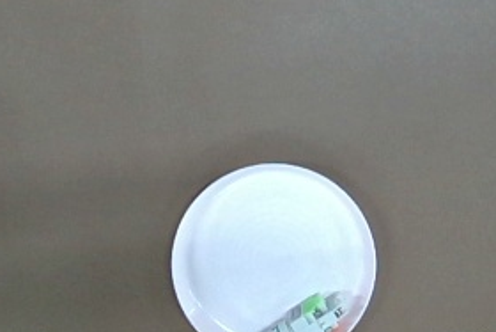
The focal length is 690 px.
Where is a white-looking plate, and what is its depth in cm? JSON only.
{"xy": [273, 235], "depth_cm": 63.1}
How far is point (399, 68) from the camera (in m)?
0.625
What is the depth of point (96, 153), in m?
0.630
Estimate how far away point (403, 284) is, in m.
0.634
